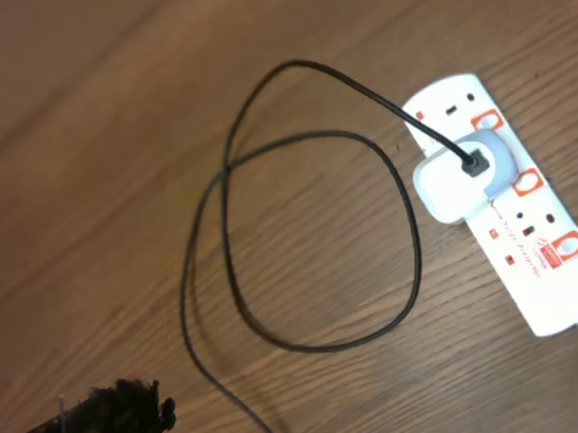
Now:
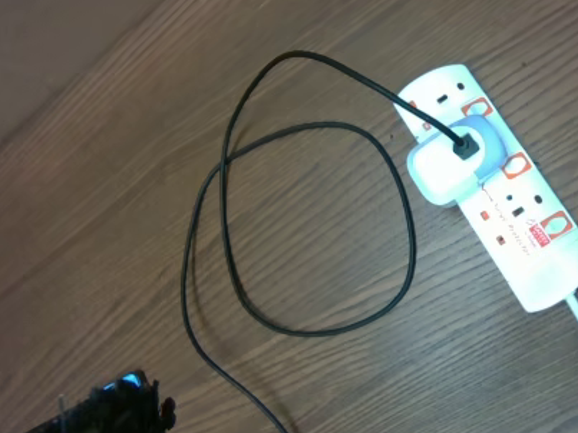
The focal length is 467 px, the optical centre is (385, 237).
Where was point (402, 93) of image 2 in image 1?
[409, 104]
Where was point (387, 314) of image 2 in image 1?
[391, 332]
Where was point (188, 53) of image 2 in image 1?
[190, 56]
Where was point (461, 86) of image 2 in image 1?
[471, 97]
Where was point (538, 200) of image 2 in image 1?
[550, 218]
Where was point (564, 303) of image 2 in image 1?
[575, 327]
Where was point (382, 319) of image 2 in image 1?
[385, 336]
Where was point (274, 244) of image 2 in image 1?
[275, 256]
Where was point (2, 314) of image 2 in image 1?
[1, 319]
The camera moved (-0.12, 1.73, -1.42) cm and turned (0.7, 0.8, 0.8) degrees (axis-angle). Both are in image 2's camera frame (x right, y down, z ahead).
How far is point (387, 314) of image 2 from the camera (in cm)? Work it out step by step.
Same point in image 1: (391, 332)
Lens distortion: small
Corrected for the turn = (391, 332) rotated by (-0.7, -0.8, -0.8) degrees = (386, 338)
Shift in y = 338 − 314 = 24 px
Pixels from centre = 338 − 237 = 101 px
Depth = (focal length × move down − pixels from centre × move ahead) / shift = (467 × 1.73 − 101 × (-1.42)) / 24 = (807.91 − (-143.42)) / 24 = 951.33 / 24 = 39.6 cm
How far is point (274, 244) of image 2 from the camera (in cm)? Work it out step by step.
Same point in image 1: (275, 256)
Lens distortion: small
Corrected for the turn = (275, 256) rotated by (-0.7, -0.8, -0.8) degrees = (268, 263)
Shift in y = 263 − 244 = 19 px
Pixels from centre = 263 − 237 = 26 px
Depth = (focal length × move down − pixels from centre × move ahead) / shift = (467 × 1.73 − 26 × (-1.42)) / 19 = (807.91 − (-36.92)) / 19 = 844.83 / 19 = 44.5 cm
